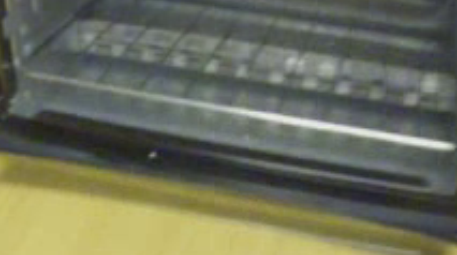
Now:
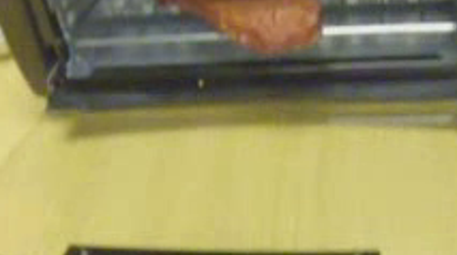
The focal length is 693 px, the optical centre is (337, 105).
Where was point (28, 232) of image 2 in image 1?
out of view
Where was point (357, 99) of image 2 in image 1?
[322, 211]
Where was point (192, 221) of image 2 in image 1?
out of view
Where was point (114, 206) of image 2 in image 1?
out of view
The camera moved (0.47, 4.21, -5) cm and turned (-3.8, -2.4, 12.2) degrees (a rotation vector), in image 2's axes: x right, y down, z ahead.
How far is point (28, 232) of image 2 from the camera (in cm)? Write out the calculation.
Same point in image 1: out of view, so can't triangulate
Depth by eye ≈ 33.8 cm
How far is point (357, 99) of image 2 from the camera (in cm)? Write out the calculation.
Same point in image 1: (322, 211)
Lens distortion: too large to triangulate
Depth by eye ≈ 41.2 cm
